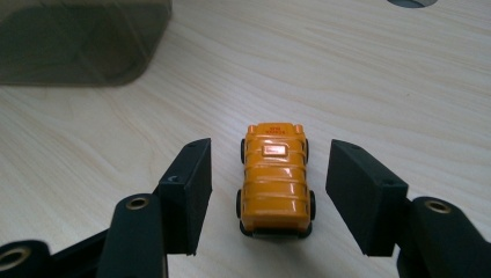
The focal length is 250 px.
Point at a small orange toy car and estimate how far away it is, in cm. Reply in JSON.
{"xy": [275, 206], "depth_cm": 11.4}
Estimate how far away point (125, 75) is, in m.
0.21
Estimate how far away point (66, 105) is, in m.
0.20
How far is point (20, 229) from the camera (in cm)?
15.2
